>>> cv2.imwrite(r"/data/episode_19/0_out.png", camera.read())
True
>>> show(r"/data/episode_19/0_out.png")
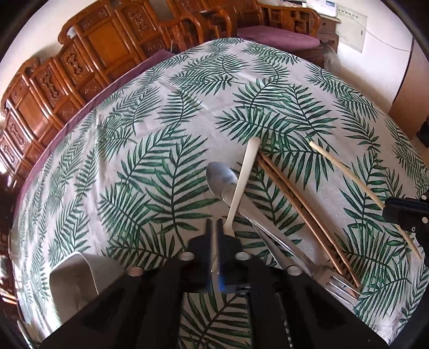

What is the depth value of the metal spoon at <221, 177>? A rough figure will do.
7 inches
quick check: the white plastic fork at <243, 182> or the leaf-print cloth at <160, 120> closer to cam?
the white plastic fork
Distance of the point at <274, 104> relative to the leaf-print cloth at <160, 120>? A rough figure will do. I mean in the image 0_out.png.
7 inches
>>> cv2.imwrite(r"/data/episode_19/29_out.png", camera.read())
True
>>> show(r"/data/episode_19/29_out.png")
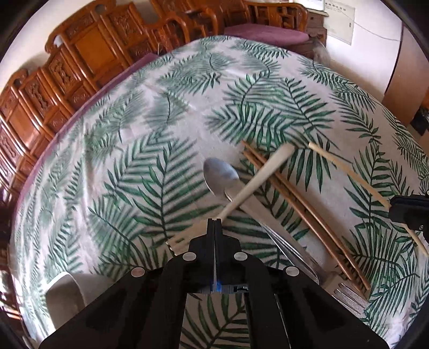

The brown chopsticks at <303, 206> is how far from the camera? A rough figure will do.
5 inches
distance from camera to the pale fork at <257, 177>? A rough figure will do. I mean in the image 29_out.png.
6 inches
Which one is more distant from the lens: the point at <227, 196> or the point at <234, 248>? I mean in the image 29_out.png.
the point at <227, 196>
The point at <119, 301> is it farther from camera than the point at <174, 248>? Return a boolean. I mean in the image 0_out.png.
false
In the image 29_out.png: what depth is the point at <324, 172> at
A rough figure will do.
5 inches
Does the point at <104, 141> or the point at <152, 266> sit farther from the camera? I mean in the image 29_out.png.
the point at <104, 141>
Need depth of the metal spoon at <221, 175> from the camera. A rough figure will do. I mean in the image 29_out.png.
6 inches
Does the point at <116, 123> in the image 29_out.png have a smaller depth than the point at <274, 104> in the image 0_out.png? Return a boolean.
false
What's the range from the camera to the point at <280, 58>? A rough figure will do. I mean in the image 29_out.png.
10 inches
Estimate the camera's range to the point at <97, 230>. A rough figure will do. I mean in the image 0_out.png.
7 inches
